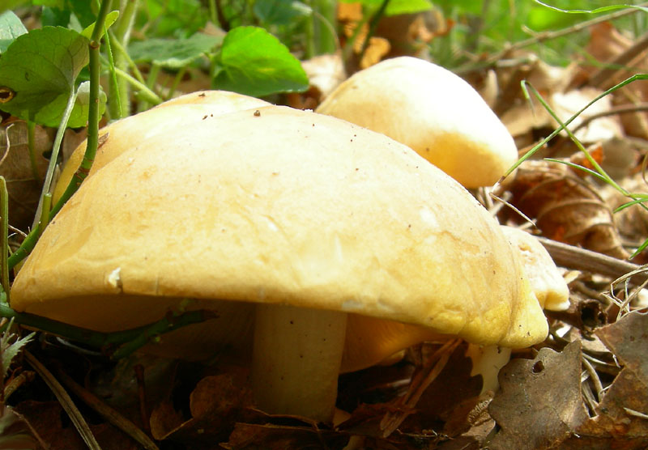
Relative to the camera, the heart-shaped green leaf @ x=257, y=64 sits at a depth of 24.8 centimeters.
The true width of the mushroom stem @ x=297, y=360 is 1.9 centimeters.
